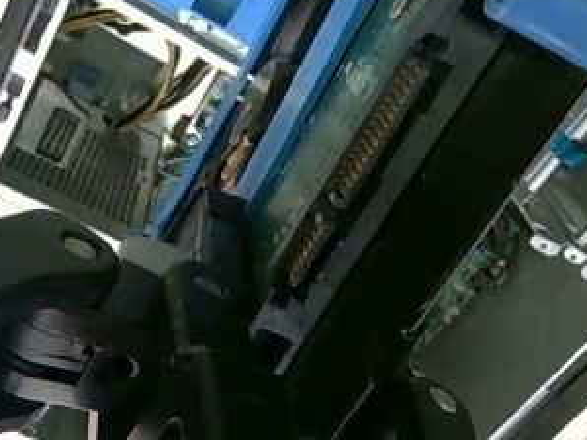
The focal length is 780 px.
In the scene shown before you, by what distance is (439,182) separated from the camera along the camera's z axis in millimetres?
114

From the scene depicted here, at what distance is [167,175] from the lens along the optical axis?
19.95 inches

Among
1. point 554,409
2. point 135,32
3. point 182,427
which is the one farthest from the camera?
point 135,32

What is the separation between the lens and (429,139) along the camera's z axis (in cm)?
11.2

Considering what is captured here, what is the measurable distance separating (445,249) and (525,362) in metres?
0.379

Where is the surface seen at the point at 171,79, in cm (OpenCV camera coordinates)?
(-7.3, -8.3, 47.1)

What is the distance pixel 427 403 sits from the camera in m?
0.124

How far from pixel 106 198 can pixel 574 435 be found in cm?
47.9

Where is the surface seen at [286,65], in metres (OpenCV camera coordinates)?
(-0.002, -0.033, 0.176)

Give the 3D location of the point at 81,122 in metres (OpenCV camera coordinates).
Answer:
(-0.099, -0.045, 0.361)

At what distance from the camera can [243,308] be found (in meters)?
0.118

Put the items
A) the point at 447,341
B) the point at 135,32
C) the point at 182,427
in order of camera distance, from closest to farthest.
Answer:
the point at 182,427 < the point at 135,32 < the point at 447,341

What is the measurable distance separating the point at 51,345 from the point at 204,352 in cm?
2.5

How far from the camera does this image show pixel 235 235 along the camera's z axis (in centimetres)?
14.5

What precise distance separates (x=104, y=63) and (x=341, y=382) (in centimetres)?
41.2

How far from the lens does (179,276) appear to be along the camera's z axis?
0.116 metres

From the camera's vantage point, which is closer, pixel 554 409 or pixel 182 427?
pixel 182 427

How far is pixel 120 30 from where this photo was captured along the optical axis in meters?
0.488

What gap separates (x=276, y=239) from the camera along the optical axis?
131 mm

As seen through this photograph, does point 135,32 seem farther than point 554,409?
Yes

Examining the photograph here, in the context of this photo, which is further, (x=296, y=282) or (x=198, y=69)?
(x=198, y=69)

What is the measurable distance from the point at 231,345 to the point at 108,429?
0.022 meters
